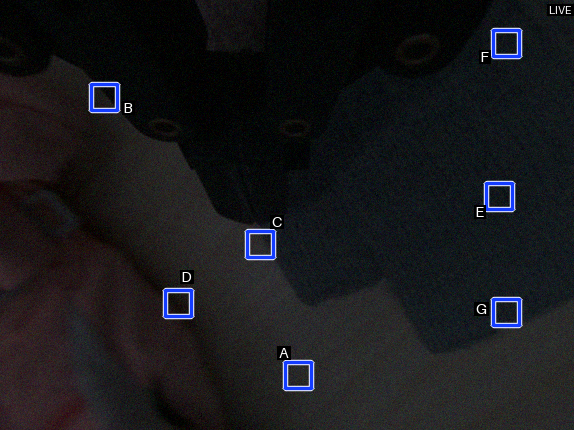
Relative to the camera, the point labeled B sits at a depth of 116 millimeters.
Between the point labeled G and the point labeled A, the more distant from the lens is the point labeled A.
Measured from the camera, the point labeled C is 129 millimeters away.
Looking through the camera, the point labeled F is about 83 millimeters away.
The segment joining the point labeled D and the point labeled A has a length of 53 millimeters.
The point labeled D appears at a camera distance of 142 millimeters.
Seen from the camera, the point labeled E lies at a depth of 95 millimeters.
